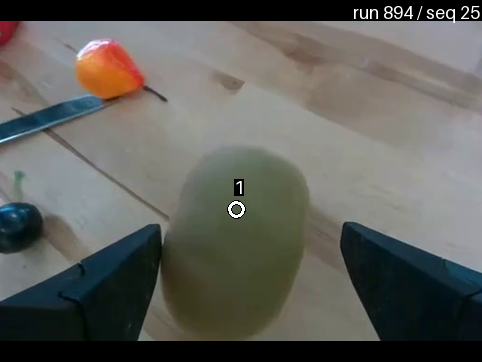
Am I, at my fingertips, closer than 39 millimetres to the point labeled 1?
Yep
